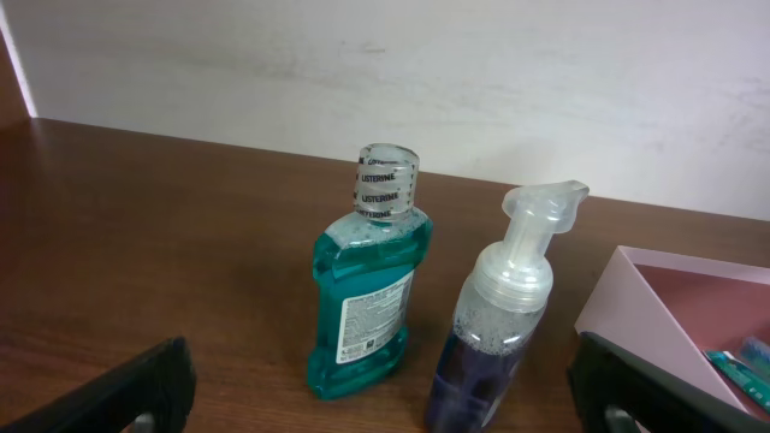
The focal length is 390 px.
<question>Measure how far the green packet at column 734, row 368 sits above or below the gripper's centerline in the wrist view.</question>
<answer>Go 18.6 centimetres down.</answer>
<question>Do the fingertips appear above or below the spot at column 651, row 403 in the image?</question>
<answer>In the image, the fingertips are above the spot at column 651, row 403.</answer>
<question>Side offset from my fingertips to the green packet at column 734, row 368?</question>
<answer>Roughly 29.5 centimetres right for the green packet at column 734, row 368.</answer>
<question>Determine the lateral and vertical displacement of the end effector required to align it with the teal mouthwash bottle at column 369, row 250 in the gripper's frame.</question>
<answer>The alignment correction needed for the teal mouthwash bottle at column 369, row 250 in the gripper frame is 0.8 centimetres left and 3.4 centimetres down.</answer>
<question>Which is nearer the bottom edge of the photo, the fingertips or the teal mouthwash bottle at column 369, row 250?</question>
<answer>The fingertips are closer to the bottom edge than the teal mouthwash bottle at column 369, row 250.</answer>
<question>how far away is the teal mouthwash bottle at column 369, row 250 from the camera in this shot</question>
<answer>The camera is 20.5 centimetres from the teal mouthwash bottle at column 369, row 250.</answer>
